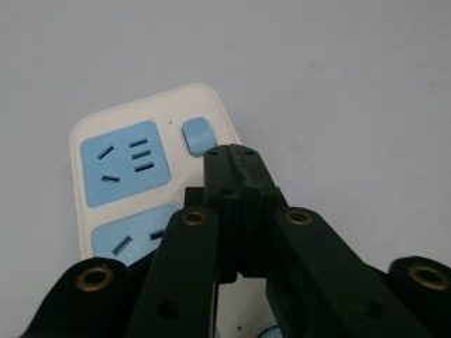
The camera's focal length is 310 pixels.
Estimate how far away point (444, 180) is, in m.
0.140
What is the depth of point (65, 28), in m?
0.225
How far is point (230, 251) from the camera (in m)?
0.080
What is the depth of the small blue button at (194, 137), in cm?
13.9
